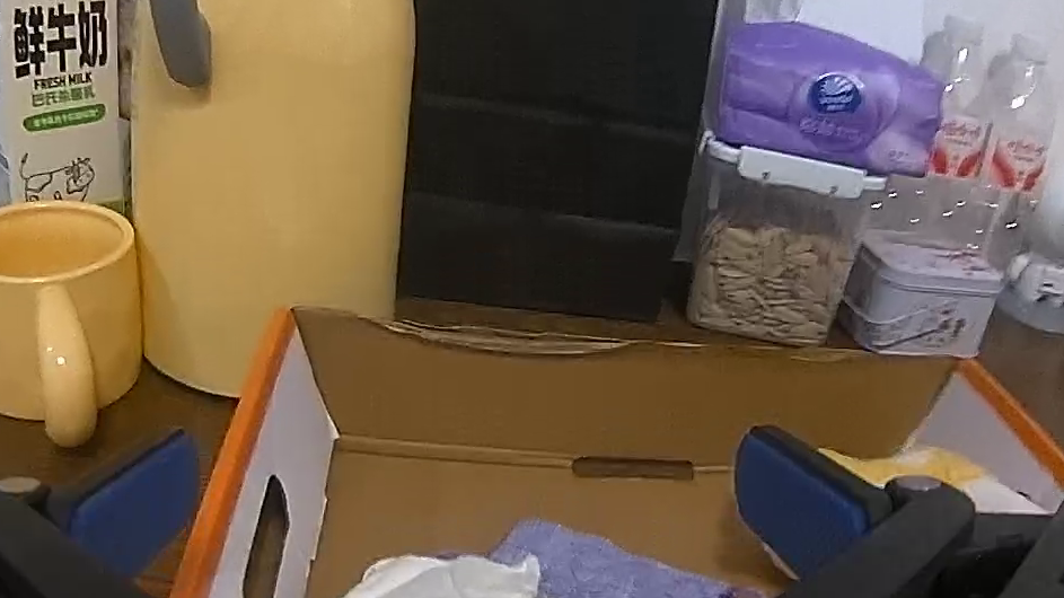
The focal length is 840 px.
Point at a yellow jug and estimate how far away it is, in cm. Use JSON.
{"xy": [273, 105], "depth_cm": 35.0}
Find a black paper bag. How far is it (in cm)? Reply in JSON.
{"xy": [555, 37], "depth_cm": 48.0}
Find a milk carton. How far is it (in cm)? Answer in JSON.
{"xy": [53, 60], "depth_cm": 42.8}
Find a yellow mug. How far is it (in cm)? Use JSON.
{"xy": [42, 308], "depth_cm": 32.0}
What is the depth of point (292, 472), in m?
0.300
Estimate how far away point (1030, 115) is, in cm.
54.7
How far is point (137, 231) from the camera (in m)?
0.391
